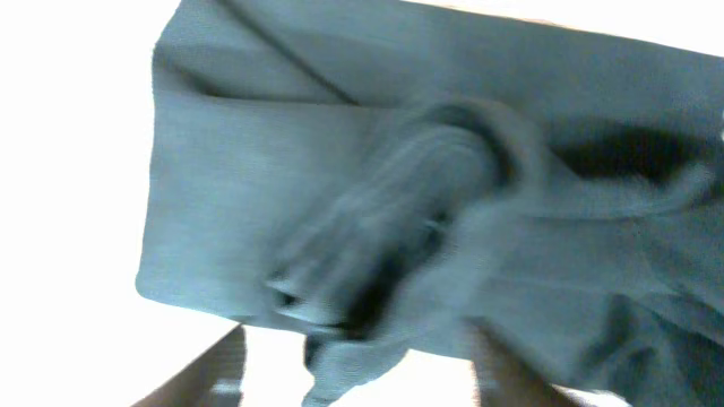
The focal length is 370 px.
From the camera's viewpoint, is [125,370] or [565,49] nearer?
[565,49]

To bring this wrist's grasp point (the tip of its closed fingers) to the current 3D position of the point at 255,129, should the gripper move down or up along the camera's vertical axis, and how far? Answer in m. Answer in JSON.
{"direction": "up", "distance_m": 0.060}

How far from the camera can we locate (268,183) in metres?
0.132

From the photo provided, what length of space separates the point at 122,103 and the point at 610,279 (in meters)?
0.225

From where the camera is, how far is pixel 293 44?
14.5 cm

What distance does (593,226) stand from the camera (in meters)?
0.157

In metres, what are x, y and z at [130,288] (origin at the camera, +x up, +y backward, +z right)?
(-0.044, -0.190, -0.121)

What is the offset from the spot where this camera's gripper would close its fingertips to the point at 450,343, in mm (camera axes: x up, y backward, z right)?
(-45, -111, 51)

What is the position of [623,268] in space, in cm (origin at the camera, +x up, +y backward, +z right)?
(-2.8, -16.0, 11.5)

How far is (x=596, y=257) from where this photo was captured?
0.523 feet

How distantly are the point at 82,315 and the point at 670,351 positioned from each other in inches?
11.93

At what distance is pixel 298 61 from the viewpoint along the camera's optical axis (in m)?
0.147

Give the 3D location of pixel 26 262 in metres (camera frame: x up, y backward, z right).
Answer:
(-0.029, -0.182, -0.168)

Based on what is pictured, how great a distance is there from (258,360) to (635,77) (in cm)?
23.5

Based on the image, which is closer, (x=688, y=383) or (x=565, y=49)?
(x=565, y=49)

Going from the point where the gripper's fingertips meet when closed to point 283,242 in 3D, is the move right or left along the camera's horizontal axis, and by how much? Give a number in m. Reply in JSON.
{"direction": "left", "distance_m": 0.029}

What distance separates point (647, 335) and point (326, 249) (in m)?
0.167

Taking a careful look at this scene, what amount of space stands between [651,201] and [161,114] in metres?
0.194

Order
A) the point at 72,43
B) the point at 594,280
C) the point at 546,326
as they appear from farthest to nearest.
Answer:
1. the point at 546,326
2. the point at 594,280
3. the point at 72,43

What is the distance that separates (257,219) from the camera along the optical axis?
137 millimetres

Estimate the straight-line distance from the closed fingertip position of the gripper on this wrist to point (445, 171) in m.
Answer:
0.058

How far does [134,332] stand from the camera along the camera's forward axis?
203 millimetres

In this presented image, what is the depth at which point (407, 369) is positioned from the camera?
22.0 centimetres

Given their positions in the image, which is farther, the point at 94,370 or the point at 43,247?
the point at 94,370

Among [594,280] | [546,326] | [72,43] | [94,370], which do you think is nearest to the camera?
[72,43]

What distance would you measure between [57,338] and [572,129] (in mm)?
287

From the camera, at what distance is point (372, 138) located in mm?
128
